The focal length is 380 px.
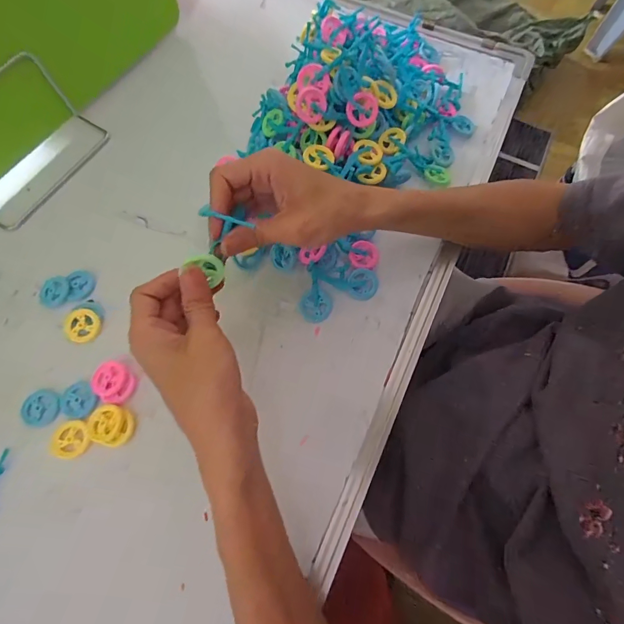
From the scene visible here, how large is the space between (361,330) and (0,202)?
39.3cm

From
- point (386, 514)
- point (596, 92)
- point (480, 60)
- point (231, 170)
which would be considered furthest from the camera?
point (596, 92)

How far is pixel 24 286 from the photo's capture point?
0.38 m

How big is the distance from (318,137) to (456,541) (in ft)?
1.22

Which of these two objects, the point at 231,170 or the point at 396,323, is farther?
the point at 396,323

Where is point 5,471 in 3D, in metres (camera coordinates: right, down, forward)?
(-0.240, 0.124, 0.323)

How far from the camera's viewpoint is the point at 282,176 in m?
0.26

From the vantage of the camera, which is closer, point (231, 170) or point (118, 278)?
point (231, 170)

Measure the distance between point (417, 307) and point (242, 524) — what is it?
0.23m

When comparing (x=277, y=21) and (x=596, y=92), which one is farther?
(x=596, y=92)

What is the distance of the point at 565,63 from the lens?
1035mm

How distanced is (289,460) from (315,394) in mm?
57

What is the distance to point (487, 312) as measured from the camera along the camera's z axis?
1.236ft

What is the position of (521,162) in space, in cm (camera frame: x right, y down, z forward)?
(58.9, -41.8, 99.8)

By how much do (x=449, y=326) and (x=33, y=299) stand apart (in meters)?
0.41

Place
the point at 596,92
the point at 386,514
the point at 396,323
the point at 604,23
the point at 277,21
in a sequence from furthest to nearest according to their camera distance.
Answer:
the point at 596,92 → the point at 604,23 → the point at 277,21 → the point at 396,323 → the point at 386,514

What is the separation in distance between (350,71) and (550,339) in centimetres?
31.3

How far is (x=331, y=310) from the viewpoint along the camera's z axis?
1.172ft

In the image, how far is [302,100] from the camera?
33.0 centimetres

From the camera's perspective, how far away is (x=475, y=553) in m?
0.29

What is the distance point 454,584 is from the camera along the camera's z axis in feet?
0.90

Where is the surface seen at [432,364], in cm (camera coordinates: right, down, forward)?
(12.5, 5.3, 38.5)

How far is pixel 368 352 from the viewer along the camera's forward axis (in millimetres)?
350
